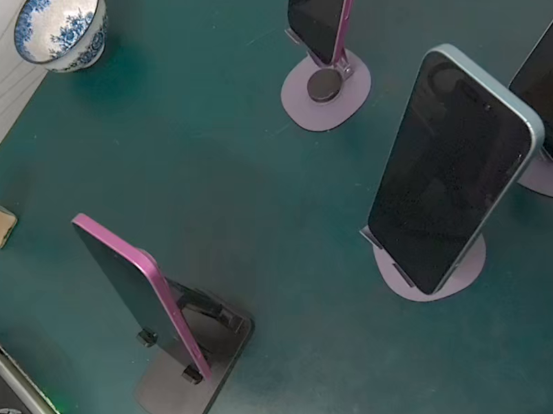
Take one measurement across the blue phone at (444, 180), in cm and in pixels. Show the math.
Actual size ≈ 7.0 cm
Opposite edges: (390, 150), (494, 208)
Size in the image = √((494 - 390)² + (208 - 150)²) = 119 px
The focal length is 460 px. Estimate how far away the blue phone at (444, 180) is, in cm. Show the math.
Distance from the camera = focal length × actual size / size in the image = 460 × 7.0 / 119 = 27.1 cm
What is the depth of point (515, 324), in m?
0.345
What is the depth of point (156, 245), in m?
0.474
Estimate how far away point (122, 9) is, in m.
0.594
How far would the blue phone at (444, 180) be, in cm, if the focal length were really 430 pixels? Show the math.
Distance from the camera = focal length × actual size / size in the image = 430 × 7.0 / 119 = 25.3 cm
